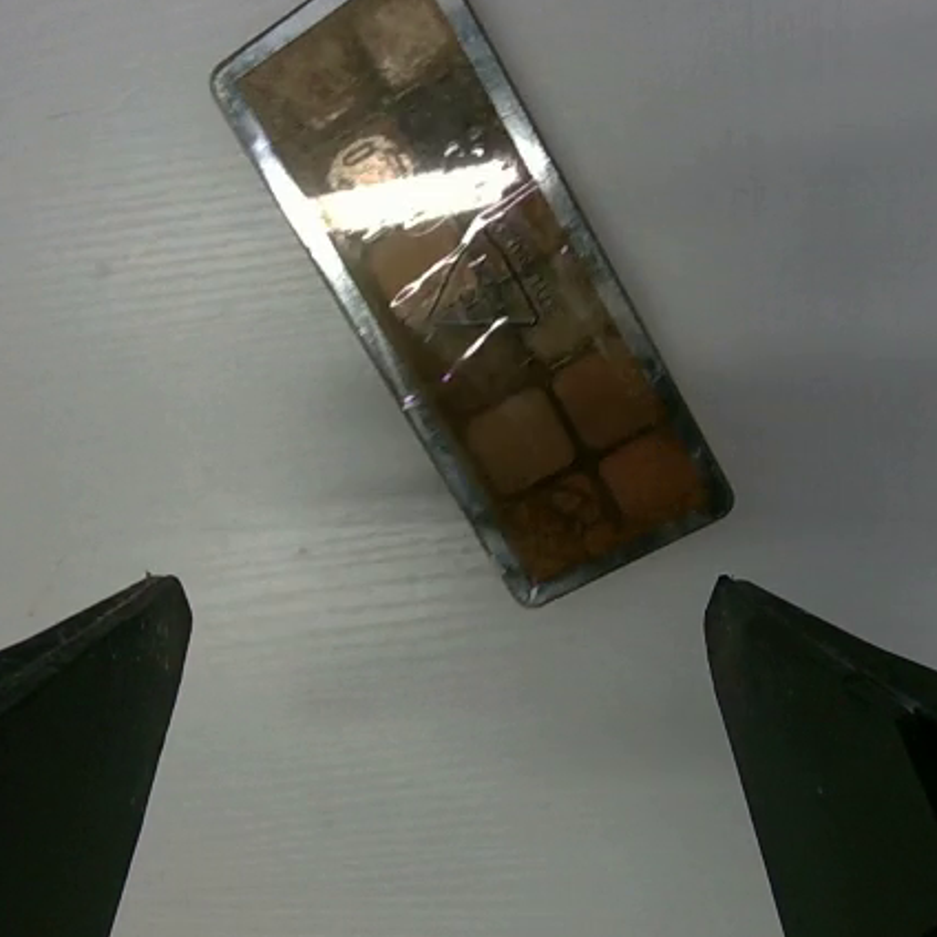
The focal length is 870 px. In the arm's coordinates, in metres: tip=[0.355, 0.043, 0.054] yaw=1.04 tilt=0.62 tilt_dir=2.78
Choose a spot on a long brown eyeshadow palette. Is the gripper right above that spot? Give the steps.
Long brown eyeshadow palette: pixel (376, 116)
Spot straight below the gripper: (468, 519)
Gap right in the picture ~ -0.017 m
Gap up in the picture ~ 0.083 m
Picture right, in the arm's axes = (cos(yaw), sin(yaw)) = (cos(1.04), sin(1.04)) = (0.506, 0.862)
Picture up, in the arm's axes = (-sin(yaw), cos(yaw)) = (-0.862, 0.506)
Move = gap right * picture right + gap up * picture up = -0.017 * (0.506, 0.862) + 0.083 * (-0.862, 0.506) = (-0.080, 0.027) m
New position = tip + move = (0.355, 0.043) + (-0.080, 0.027) = (0.275, 0.070) m
Length of the move = sqrt((-0.080)**2 + 0.027**2) = 0.084 m
Lined up (within 0.02 m)? 0.084 >= 0.02, so no
